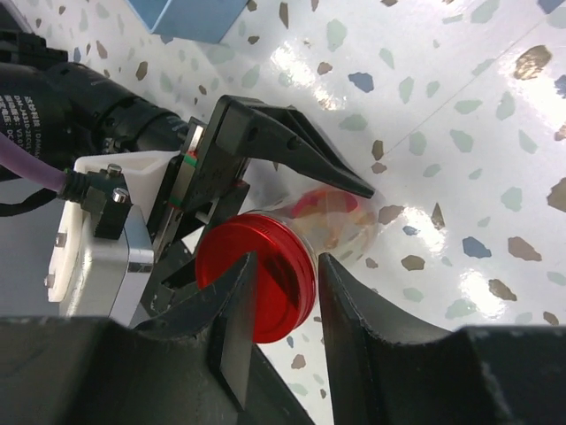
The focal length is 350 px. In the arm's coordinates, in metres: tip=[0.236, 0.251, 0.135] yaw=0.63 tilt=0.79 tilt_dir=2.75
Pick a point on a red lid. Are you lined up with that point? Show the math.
Red lid: at (286, 269)
Where the gripper would land if it went straight down: (333, 230)
Gap right in the picture ≈ -0.001 m
Gap up in the picture ≈ -0.004 m
Picture right, in the arm's axes = (cos(yaw), sin(yaw)) = (cos(0.63), sin(0.63)) = (0.808, 0.589)
Picture up, in the arm's axes = (-sin(yaw), cos(yaw)) = (-0.589, 0.808)
Move = gap right · picture right + gap up · picture up = -0.001 · (0.808, 0.589) + (-0.004) · (-0.589, 0.808) = (0.002, -0.004) m
New position = tip + move = (0.236, 0.251) + (0.002, -0.004) = (0.238, 0.247) m
Length of the move = √(0.002² + (-0.004)²) = 0.004 m
Lined up (within 0.02 m)? 0.004 < 0.02, so yes
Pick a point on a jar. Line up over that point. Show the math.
Jar: at (331, 220)
Where the gripper would land if it went straight down: (333, 230)
Gap right in the picture ≈ -0.005 m
Gap up in the picture ≈ 0.004 m
Picture right, in the arm's axes = (cos(yaw), sin(yaw)) = (cos(0.63), sin(0.63)) = (0.808, 0.589)
Picture up, in the arm's axes = (-sin(yaw), cos(yaw)) = (-0.589, 0.808)
Move = gap right · picture right + gap up · picture up = -0.005 · (0.808, 0.589) + 0.004 · (-0.589, 0.808) = (-0.006, 0.000) m
New position = tip + move = (0.236, 0.251) + (-0.006, 0.000) = (0.230, 0.251) m
Length of the move = √((-0.006)² + 0.000²) = 0.006 m
Already lined up (within 0.02 m)? 0.006 < 0.02, so yes
